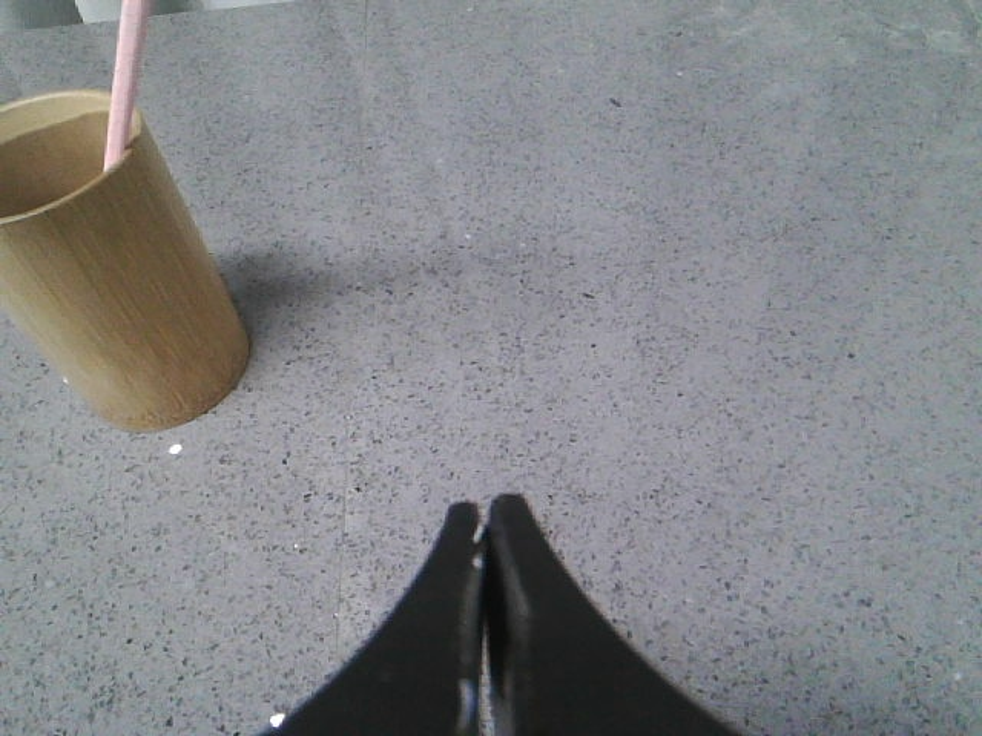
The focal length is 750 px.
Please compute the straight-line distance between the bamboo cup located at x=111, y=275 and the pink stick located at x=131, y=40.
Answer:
85 mm
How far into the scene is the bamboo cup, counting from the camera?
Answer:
282 mm
